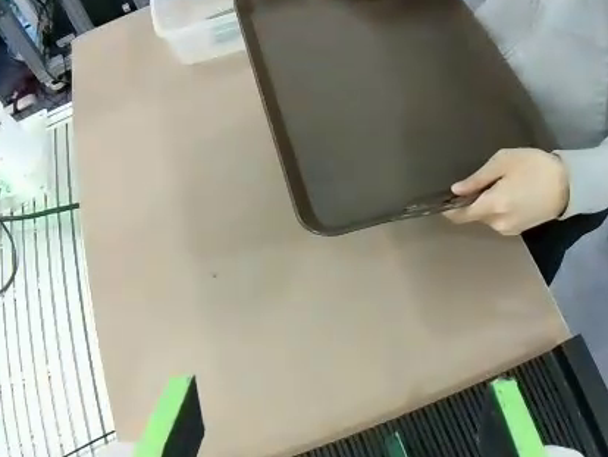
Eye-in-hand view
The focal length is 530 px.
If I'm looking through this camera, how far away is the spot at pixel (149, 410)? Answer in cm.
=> ~63.8 centimetres
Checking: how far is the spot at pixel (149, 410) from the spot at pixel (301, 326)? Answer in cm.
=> ~23.0 centimetres
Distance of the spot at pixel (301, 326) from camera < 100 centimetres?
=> Yes
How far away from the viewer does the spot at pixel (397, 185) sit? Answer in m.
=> ~0.530 metres
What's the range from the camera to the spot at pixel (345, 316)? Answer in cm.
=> ~65.8 centimetres
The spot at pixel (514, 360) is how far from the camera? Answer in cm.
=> ~59.9 centimetres
